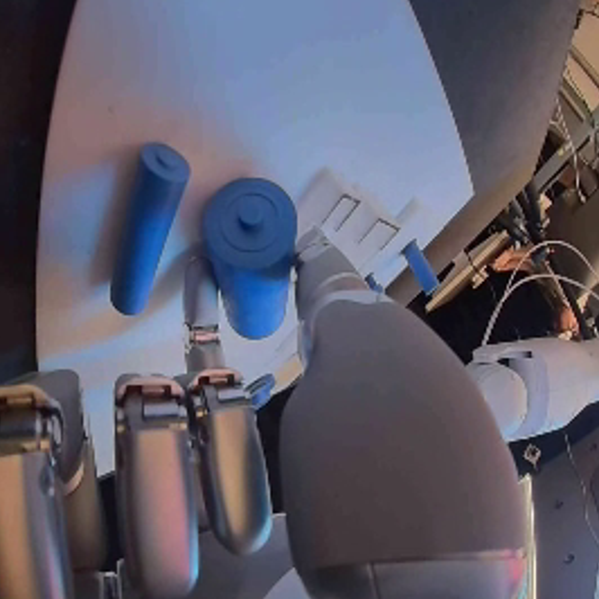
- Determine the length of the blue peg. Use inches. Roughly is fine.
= 2
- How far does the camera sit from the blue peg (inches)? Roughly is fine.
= 3
